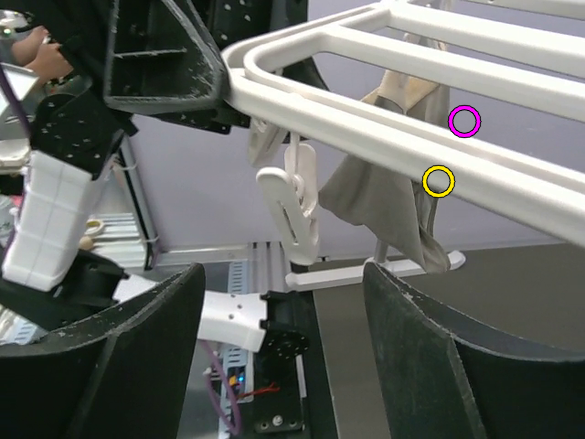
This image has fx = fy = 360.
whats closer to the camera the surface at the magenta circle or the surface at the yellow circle The surface at the yellow circle.
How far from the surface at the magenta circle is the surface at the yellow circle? About 0.670 m.
